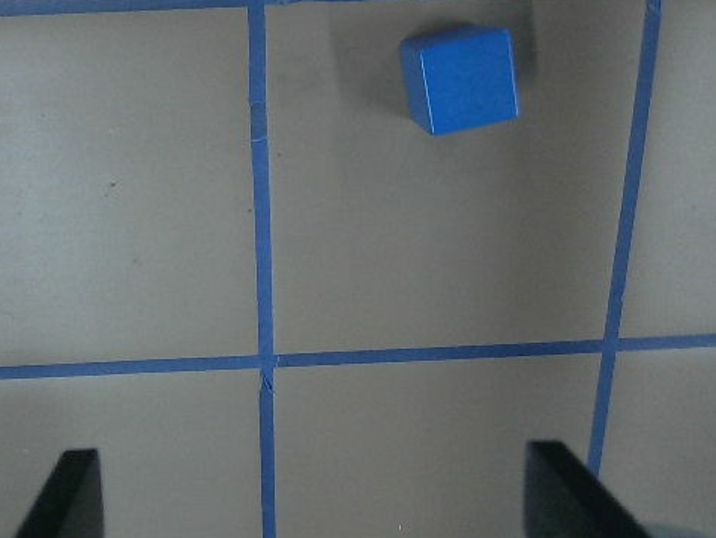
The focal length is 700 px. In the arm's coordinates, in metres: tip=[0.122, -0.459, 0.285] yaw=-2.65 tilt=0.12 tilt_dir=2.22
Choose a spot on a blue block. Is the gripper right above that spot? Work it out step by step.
Blue block: at (458, 72)
Going straight down, the gripper lands at: (266, 194)
Gap right in the image ≈ 0.102 m
Gap up in the image ≈ 0.076 m
Image right, in the arm's axes = (cos(yaw), sin(yaw)) = (cos(-2.65), sin(-2.65)) = (-0.882, -0.472)
Image up, in the arm's axes = (-sin(yaw), cos(yaw)) = (0.472, -0.882)
Move = gap right × image right + gap up × image up = 0.102 × (-0.882, -0.472) + 0.076 × (0.472, -0.882) = (-0.054, -0.115) m
Target = tip + move = (0.122, -0.459) + (-0.054, -0.115) = (0.068, -0.574) m
Distance to move = √((-0.054)² + (-0.115)²) = 0.127 m
Lined up (within 0.02 m)? 0.127 ≥ 0.02, so no
